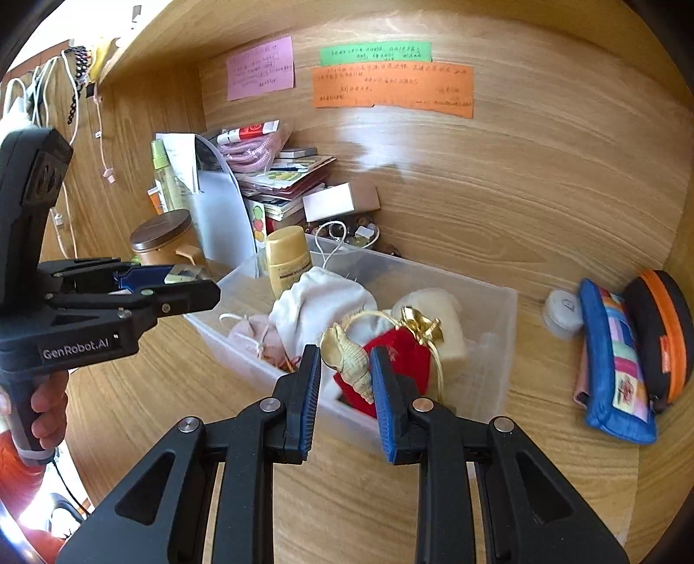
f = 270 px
Input: distance from the cream spiral seashell near (349, 360) to pixel (394, 514) (mm)? No need to be exact.
Output: 136 mm
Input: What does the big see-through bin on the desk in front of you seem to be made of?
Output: Clear plastic
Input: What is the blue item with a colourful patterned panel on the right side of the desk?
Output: A zippered pouch or pencil case
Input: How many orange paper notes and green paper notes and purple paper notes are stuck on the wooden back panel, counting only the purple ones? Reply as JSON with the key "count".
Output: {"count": 1}
